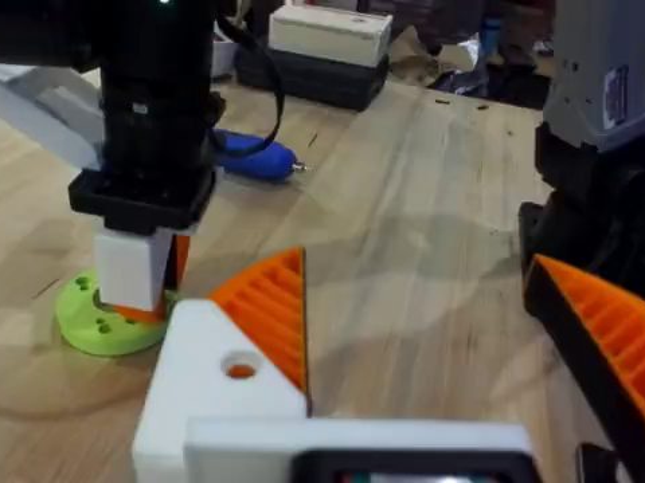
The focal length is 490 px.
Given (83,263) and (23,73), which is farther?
(83,263)

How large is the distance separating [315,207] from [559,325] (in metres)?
0.368

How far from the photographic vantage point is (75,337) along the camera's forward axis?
0.334 m

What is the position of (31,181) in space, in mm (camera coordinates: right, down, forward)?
(-314, -65, 517)

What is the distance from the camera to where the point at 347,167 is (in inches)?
24.83

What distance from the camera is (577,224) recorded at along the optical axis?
1.437ft

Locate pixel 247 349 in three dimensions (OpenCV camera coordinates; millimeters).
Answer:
(-21, 30, 135)

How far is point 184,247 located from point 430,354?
204 mm

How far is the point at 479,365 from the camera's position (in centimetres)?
38.0

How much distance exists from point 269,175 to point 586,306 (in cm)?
41.5

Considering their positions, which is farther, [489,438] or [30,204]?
[30,204]

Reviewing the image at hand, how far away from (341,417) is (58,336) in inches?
8.45

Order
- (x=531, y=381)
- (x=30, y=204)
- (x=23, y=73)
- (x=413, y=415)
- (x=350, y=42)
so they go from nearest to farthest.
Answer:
(x=23, y=73) → (x=413, y=415) → (x=531, y=381) → (x=30, y=204) → (x=350, y=42)

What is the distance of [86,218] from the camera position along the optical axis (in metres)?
0.476

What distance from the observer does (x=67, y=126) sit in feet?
0.841

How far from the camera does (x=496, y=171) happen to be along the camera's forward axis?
0.669 meters

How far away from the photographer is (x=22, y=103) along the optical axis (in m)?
0.246

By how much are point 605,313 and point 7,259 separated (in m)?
0.441

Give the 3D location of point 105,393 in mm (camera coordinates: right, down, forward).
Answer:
(-144, 101, 318)

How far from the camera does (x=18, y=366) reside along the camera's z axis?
32.6cm

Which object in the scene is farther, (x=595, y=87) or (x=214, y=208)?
(x=214, y=208)

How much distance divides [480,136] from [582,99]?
38.3 centimetres

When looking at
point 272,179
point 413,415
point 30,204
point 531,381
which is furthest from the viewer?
point 272,179
